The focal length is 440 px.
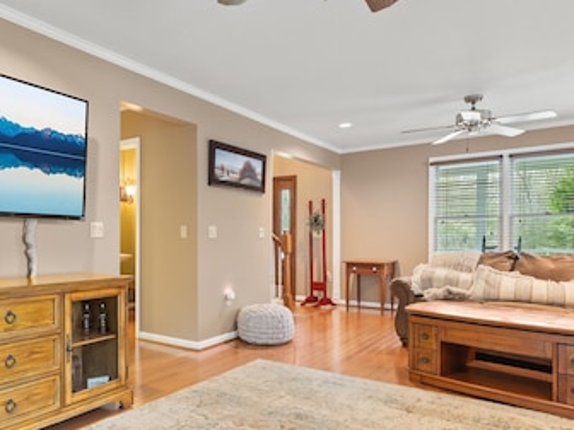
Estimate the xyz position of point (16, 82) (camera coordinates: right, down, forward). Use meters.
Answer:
(-1.61, -0.80, 2.41)

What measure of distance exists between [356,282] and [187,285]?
3708 mm

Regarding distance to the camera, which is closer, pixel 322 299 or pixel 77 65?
pixel 77 65

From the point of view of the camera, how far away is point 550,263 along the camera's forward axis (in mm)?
4780

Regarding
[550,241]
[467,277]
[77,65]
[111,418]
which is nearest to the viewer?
[111,418]

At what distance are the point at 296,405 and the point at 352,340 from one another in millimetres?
2158

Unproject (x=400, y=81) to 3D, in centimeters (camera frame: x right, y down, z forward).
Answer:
(95, -119, 443)

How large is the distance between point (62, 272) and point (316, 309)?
473 centimetres

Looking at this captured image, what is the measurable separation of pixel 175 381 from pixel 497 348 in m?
2.24

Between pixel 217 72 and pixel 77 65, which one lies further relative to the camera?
pixel 217 72

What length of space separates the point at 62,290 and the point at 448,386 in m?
2.74

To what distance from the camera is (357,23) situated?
125 inches

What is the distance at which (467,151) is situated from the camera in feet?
22.4

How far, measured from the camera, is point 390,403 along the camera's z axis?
2.98 m

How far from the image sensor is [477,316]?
3.41m

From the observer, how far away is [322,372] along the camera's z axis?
3565 millimetres

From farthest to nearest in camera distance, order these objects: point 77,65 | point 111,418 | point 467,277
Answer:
point 467,277, point 77,65, point 111,418

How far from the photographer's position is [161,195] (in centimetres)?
442

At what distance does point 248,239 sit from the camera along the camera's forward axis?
16.5 ft

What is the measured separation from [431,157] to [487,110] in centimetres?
157

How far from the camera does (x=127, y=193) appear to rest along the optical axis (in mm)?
5944

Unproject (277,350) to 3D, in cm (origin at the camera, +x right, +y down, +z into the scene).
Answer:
(-12, 133, 427)

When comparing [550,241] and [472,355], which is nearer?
[472,355]
